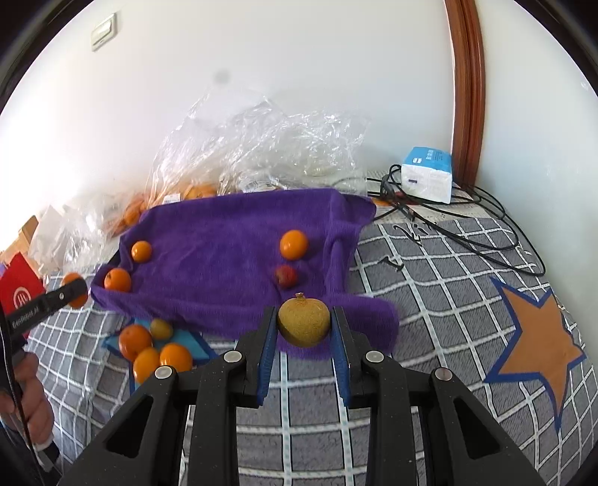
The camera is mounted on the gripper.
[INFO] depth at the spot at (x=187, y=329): 202 mm
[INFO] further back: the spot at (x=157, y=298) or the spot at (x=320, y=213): the spot at (x=320, y=213)
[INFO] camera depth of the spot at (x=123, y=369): 166 mm
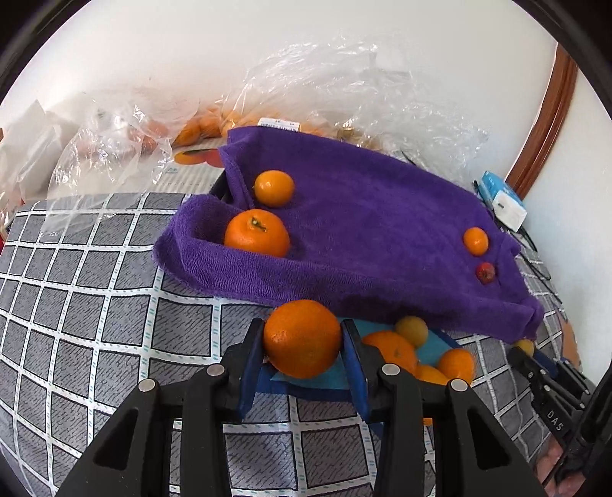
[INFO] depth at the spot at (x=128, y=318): 114 mm
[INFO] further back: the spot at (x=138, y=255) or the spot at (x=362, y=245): the spot at (x=362, y=245)
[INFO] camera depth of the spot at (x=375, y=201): 242 mm
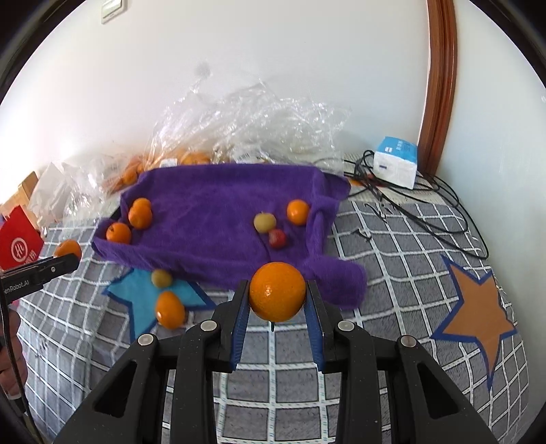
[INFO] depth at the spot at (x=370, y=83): 358 mm
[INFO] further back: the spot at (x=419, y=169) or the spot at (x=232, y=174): the spot at (x=419, y=169)
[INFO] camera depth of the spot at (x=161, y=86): 352 mm
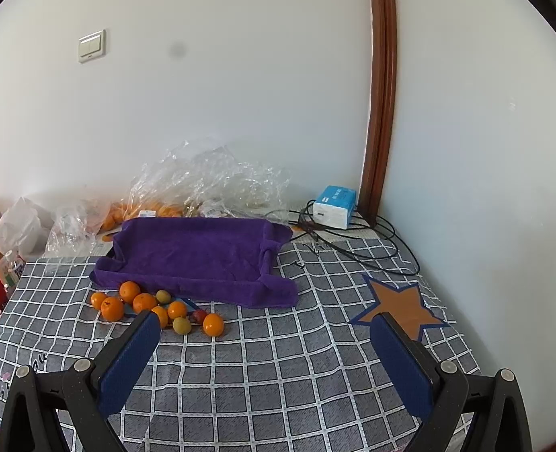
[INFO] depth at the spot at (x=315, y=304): 378 mm
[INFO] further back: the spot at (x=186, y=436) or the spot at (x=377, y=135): the spot at (x=377, y=135)
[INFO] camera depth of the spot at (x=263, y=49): 517 mm
